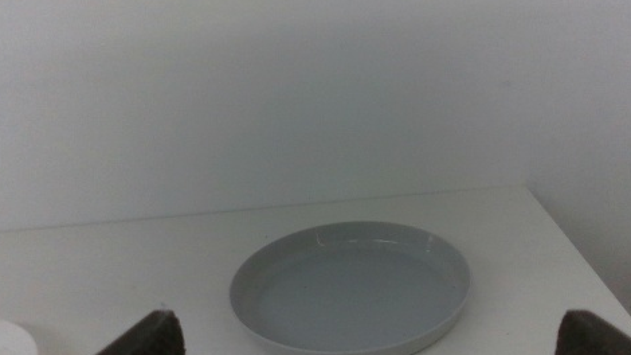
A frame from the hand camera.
Q1. Who's closer to the camera, the spot at pixel (220, 307) or the spot at pixel (521, 4)?
A1. the spot at pixel (220, 307)

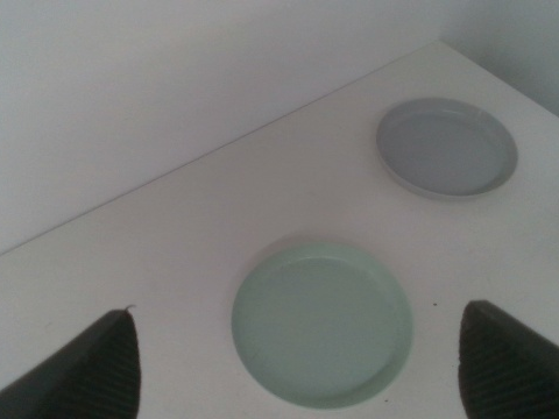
Q2. Who's closer to the camera, the green bowl at (323, 324) or the grey bowl at (447, 148)?
A2. the green bowl

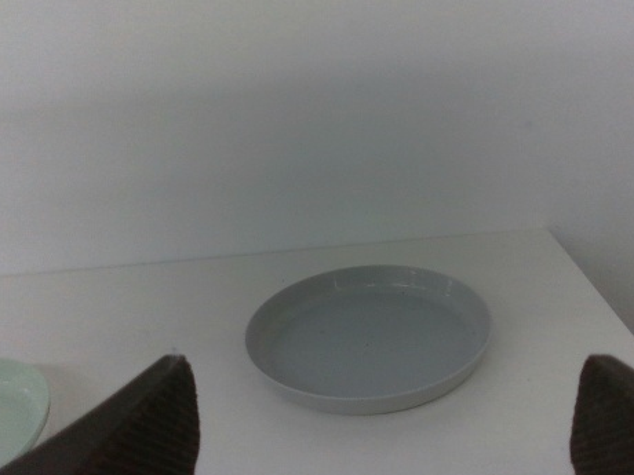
Q3. Who's closer to the camera, the spot at pixel (535, 226) or the grey bowl at (370, 338)?
A3. the grey bowl at (370, 338)

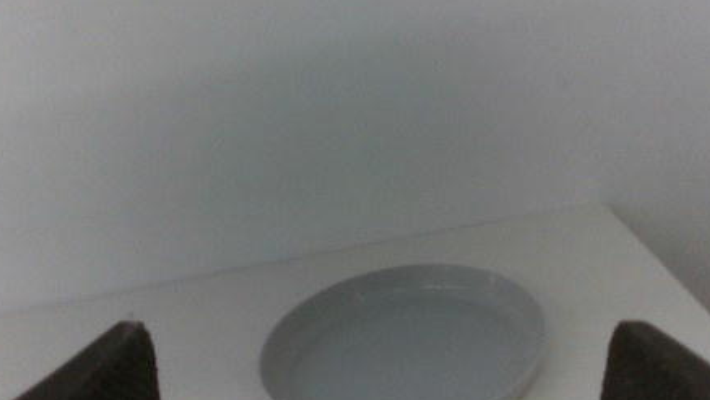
Q4. Who's closer to the camera, the grey bowl at (405, 353) or the spot at pixel (95, 38)?
A4. the grey bowl at (405, 353)

